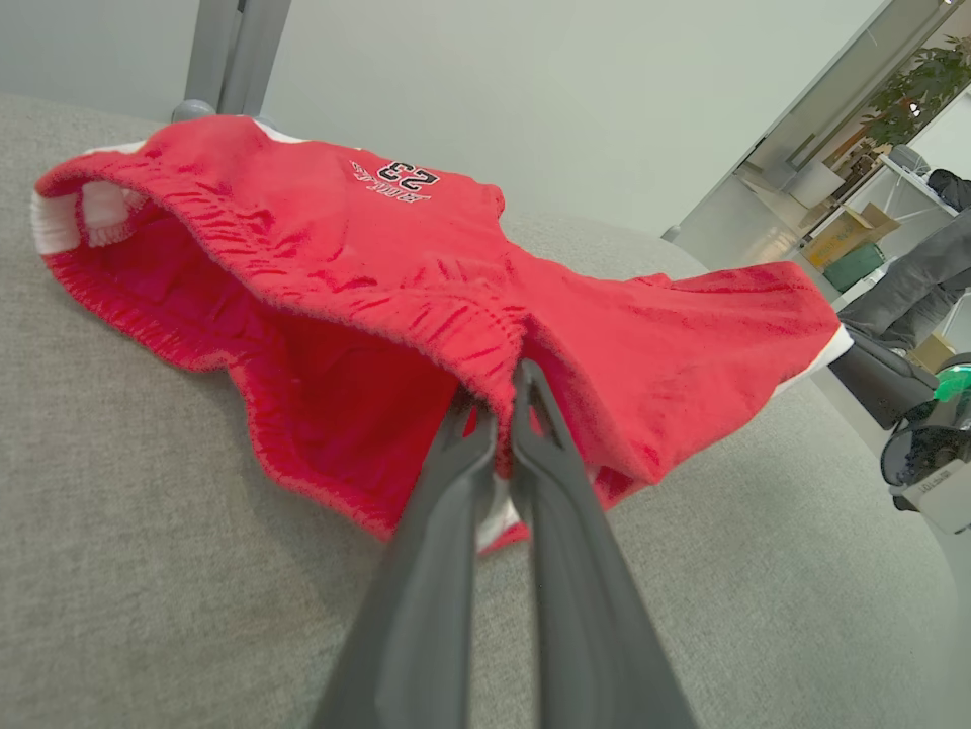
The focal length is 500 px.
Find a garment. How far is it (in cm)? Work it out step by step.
Pixel: (324, 243)
Edge pixels: (40, 254), (725, 437)
Apparent size = sqrt((725 - 40)**2 + (437 - 254)**2) = 709 px
True size ~ 26.0 cm
Distance from the camera = focal length * true size / apparent size = 500 * 26.0 / 709 = 18.3 cm
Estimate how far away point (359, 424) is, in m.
0.17
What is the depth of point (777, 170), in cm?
396.2
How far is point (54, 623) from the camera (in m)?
0.11
